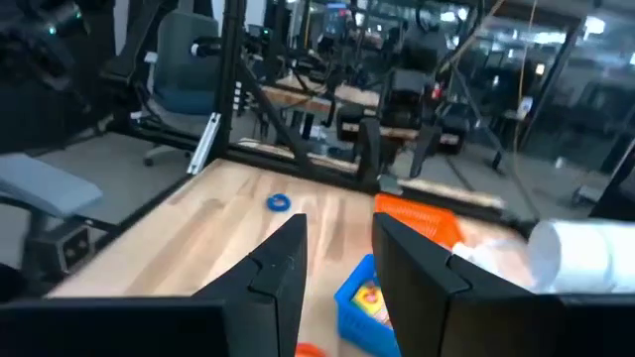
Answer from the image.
Distance from the jaw tips to the blue basket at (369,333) along the approach axis?
Answer:
170 mm
Gripper needs to go left or right to reach the blue basket?
Answer:
Right
Looking at the wrist camera feed, what's the up/down separation between the blue basket and the gripper's pointing line?
Answer:
Down 224 mm
